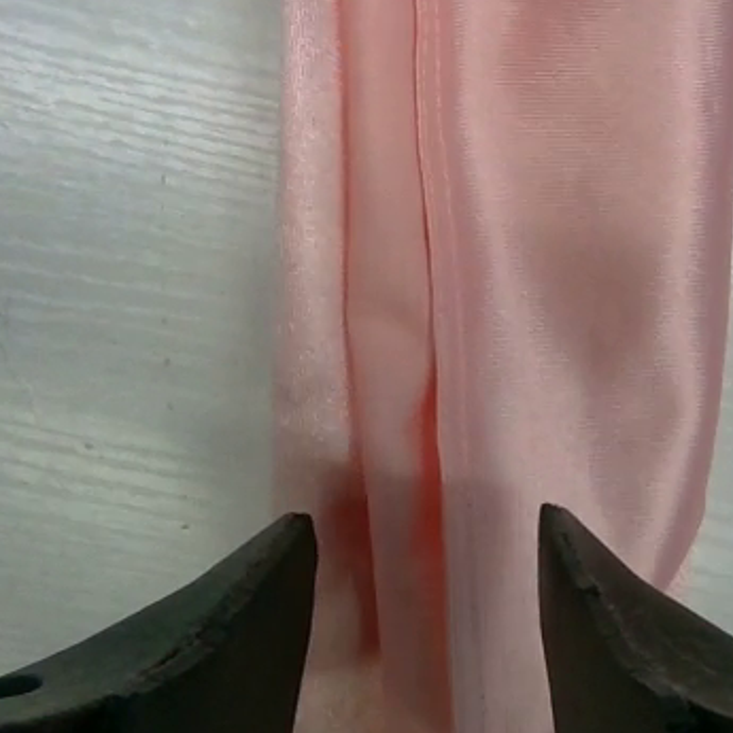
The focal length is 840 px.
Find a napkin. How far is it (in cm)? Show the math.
Location: (536, 230)
Edge pixels: (277, 387), (721, 387)
Size in pixels = 721 - 277 = 444 px
Physical size ≈ 9.3 cm
Depth = focal length · physical size / size in pixels = 840 · 9.3 / 444 = 17.6 cm
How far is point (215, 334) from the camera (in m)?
0.17
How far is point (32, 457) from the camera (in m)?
0.17
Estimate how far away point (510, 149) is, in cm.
16.1
